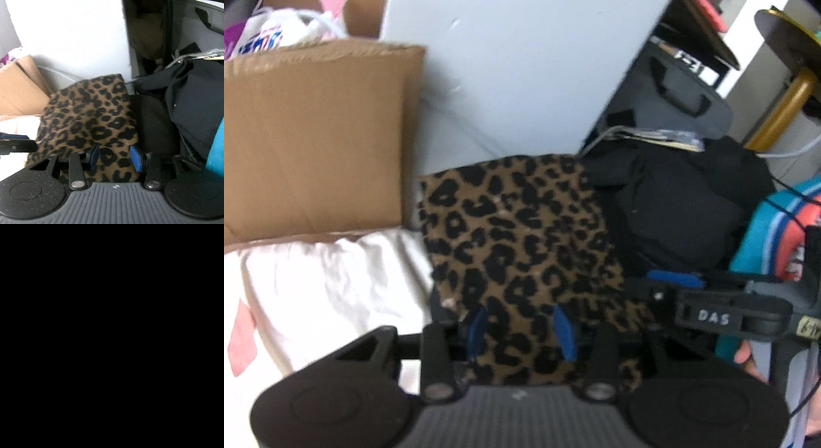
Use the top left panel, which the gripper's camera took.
Q1. How far off is the black clothing at [204, 110] from whoever took this picture?
A1. 0.16 metres.

Q2. Measure how far the spot at pixel [206, 86] and the black clothing at [204, 110] are from each other.
A2. 0.04 metres.

Q3. How far back from the lens is the spot at pixel [190, 27]?
A3. 0.26 metres.

Q4. If I'm looking through this camera, how far away is the spot at pixel [43, 182]?
A4. 0.05 metres.

